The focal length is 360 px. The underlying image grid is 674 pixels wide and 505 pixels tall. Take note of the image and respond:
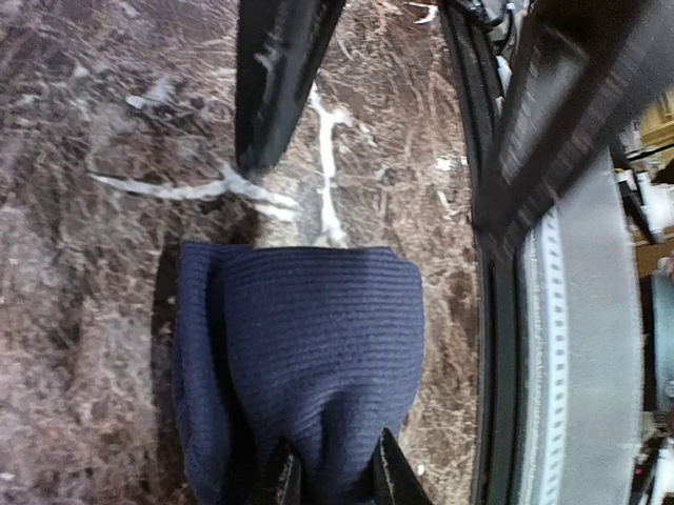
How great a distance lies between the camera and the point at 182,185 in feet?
0.356

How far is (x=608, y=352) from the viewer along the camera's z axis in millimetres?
301

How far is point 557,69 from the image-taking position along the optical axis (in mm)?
68

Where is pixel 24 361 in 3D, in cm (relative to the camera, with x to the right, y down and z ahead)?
(-8.4, 3.0, 7.2)

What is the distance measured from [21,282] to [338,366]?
90 millimetres

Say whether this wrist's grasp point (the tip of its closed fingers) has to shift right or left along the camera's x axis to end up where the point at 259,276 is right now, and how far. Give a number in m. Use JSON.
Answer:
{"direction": "left", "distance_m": 0.019}

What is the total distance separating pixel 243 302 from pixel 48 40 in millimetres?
120

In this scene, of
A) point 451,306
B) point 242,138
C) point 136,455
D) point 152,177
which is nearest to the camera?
point 242,138

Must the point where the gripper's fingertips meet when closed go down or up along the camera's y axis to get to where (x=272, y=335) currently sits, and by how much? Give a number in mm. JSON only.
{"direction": "up", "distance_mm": 35}

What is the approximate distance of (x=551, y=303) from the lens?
0.226 meters

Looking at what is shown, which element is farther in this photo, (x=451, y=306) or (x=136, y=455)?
(x=451, y=306)

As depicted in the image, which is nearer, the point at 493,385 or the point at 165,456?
the point at 165,456

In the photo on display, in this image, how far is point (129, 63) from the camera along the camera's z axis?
10.4 cm

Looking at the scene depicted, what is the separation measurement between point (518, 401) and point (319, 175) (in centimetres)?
17.8

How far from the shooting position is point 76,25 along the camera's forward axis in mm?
93

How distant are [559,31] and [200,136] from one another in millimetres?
114

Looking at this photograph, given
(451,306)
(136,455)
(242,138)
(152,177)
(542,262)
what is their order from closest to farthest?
(242,138), (136,455), (152,177), (451,306), (542,262)

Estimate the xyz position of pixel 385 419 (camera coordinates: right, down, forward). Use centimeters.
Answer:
(1.4, 4.0, 8.1)

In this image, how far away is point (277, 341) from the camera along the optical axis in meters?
0.081

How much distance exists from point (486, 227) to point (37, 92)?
0.137 metres

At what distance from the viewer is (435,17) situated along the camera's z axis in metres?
0.235

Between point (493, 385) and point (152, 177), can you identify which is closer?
point (152, 177)

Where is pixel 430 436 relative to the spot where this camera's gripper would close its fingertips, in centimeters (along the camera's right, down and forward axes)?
(4.3, 2.8, 5.1)

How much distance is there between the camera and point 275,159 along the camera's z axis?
76 millimetres

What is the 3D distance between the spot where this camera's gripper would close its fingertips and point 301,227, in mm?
75

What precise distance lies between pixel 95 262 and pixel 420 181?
14.5 centimetres

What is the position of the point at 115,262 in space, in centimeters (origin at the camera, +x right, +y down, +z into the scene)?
(-6.2, 0.3, 9.3)
